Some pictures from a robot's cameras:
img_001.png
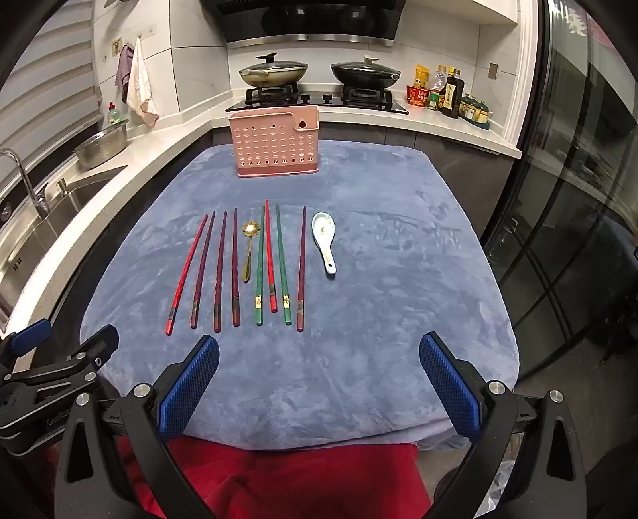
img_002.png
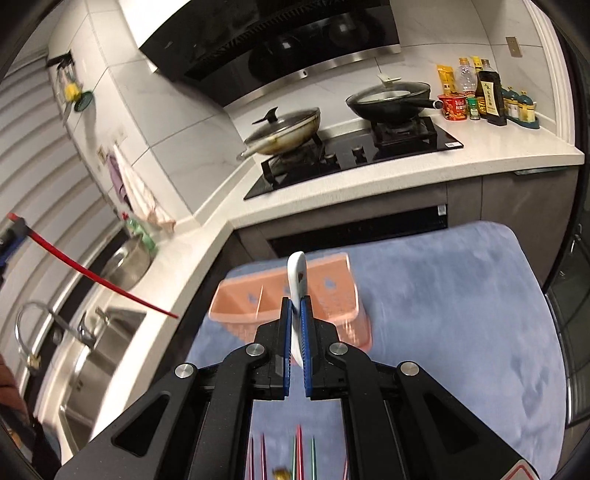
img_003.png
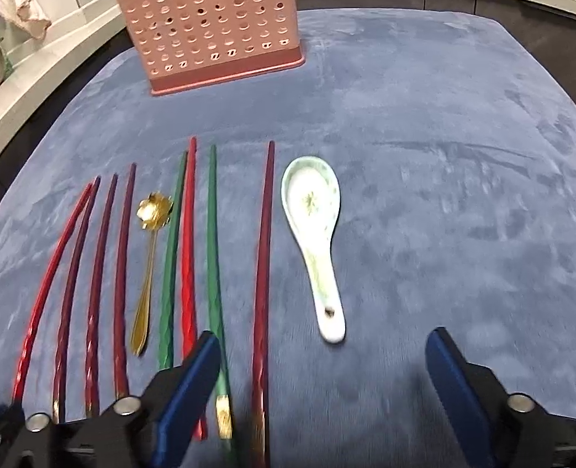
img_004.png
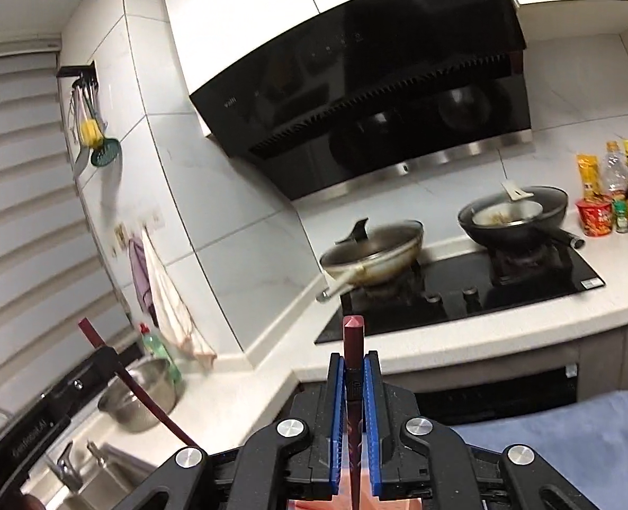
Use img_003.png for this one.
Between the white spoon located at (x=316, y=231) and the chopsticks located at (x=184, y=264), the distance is nine centimetres.
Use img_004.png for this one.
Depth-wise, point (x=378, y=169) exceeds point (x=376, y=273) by twenty-one centimetres.
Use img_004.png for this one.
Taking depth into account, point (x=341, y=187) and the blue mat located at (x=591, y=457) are one hundred five centimetres apart.
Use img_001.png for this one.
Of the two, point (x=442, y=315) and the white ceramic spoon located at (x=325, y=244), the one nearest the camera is point (x=442, y=315).
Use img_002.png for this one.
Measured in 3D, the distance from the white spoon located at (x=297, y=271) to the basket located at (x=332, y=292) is nineteen centimetres.
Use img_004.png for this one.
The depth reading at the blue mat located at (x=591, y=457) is twenty-six centimetres.
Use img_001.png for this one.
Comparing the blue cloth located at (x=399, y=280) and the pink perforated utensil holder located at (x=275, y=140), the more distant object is the pink perforated utensil holder.
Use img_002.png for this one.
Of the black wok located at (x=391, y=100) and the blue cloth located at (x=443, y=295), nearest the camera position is the blue cloth.
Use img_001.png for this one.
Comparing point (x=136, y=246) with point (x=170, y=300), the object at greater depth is point (x=136, y=246).
